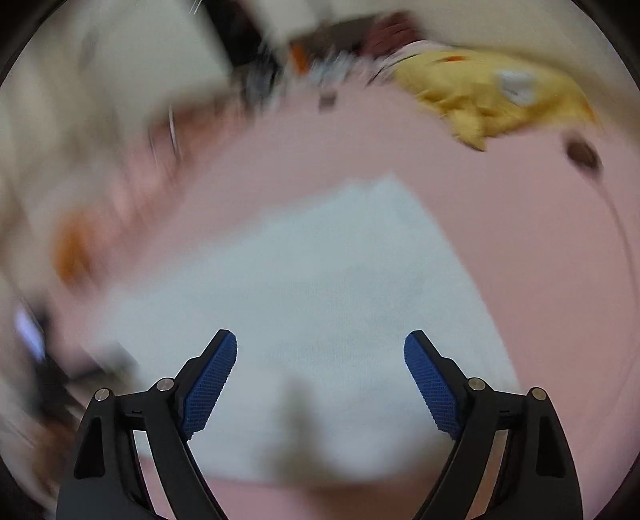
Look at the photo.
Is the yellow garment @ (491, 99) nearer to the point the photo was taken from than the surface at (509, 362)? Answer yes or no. No.
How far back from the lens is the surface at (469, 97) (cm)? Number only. 26.0
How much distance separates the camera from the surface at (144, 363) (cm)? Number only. 22.2
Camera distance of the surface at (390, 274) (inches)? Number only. 7.3
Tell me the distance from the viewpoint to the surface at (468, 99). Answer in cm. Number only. 26.3
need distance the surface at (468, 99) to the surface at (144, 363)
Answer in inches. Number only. 23.0
